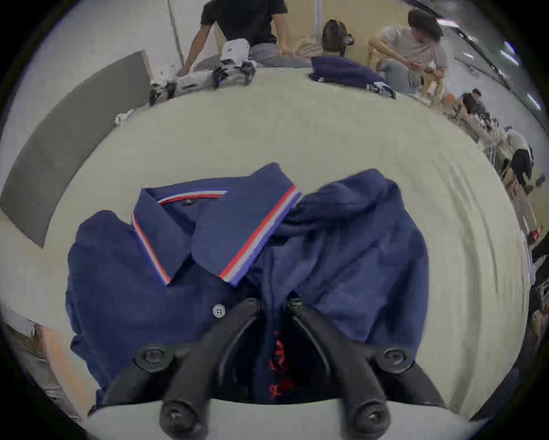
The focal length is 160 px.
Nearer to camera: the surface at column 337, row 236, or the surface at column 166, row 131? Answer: the surface at column 337, row 236
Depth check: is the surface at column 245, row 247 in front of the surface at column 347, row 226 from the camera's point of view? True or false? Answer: true
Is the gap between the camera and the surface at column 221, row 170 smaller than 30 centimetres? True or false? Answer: true
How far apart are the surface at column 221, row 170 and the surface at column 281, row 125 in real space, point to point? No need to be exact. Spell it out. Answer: twelve centimetres
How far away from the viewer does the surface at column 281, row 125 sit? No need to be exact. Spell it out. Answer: twenty-three centimetres
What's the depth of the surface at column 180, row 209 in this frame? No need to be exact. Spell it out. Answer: thirteen centimetres
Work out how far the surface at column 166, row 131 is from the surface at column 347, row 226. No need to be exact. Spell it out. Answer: thirty-nine centimetres
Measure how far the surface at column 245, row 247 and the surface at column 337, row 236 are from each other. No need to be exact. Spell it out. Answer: seven centimetres
